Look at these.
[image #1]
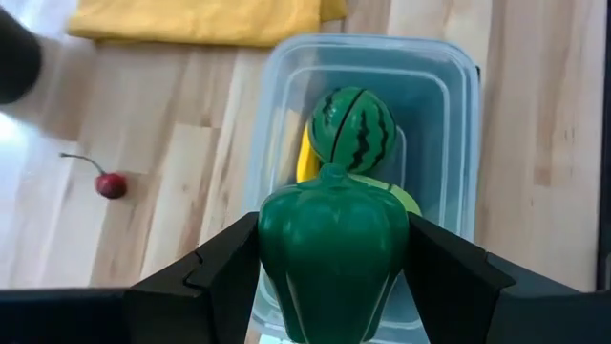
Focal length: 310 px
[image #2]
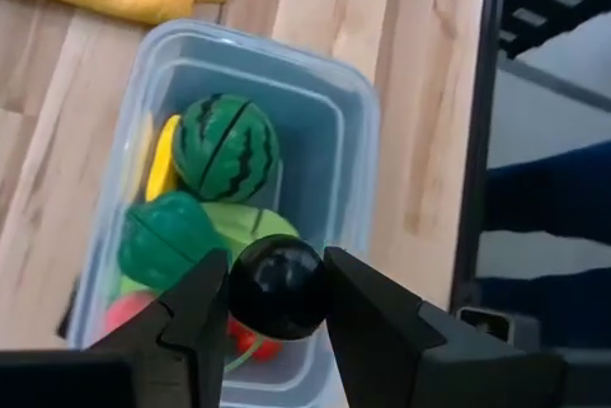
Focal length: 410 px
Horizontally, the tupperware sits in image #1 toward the right.
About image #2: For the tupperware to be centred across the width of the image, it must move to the right.
